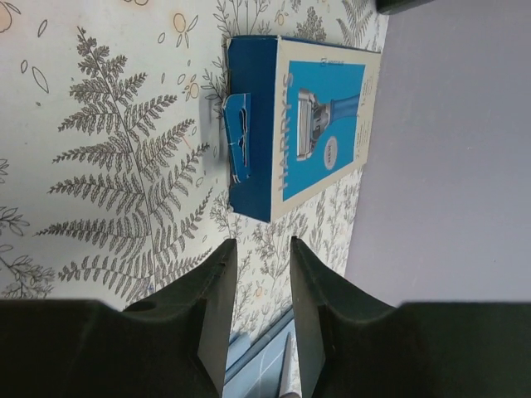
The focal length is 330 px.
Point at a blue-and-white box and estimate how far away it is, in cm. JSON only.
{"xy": [299, 104], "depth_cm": 21.4}
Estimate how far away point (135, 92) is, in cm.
15.2
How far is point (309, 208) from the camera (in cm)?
34.9
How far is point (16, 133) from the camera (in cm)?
11.7
